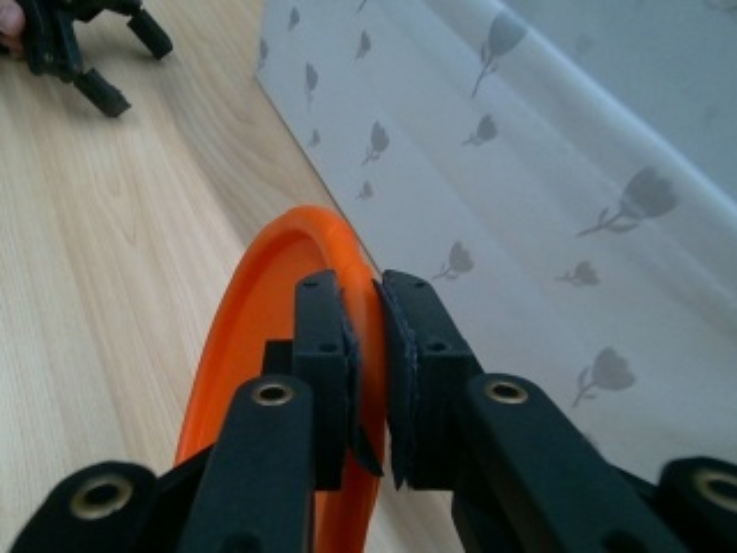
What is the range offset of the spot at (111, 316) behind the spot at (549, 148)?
About 79 millimeters
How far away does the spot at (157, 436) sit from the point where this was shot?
About 268 millimeters
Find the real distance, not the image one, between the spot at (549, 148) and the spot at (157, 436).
About 246 millimeters
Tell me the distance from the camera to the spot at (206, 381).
About 215 millimeters
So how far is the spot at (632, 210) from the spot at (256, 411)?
About 180 millimeters
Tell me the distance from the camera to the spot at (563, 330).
About 242 millimeters
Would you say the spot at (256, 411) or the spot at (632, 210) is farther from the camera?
The spot at (632, 210)
